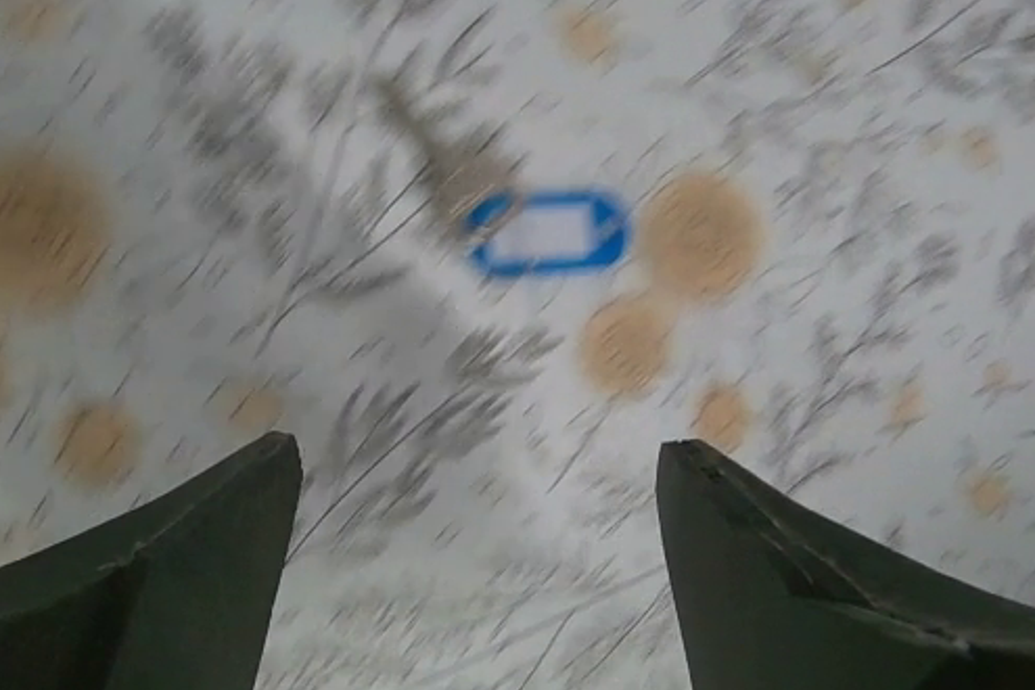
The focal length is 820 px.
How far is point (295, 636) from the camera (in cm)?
21.6
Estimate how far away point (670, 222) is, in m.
0.240
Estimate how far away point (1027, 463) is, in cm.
28.0
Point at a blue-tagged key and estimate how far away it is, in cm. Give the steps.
Position in the image: (561, 233)
Edges: (490, 236), (628, 229)
Apparent size = sqrt((628 - 490)^2 + (236 - 229)^2) = 138 px
Actual size ≈ 4.1 cm
Depth = focal length * actual size / apparent size = 820 * 4.1 / 138 = 24.4 cm
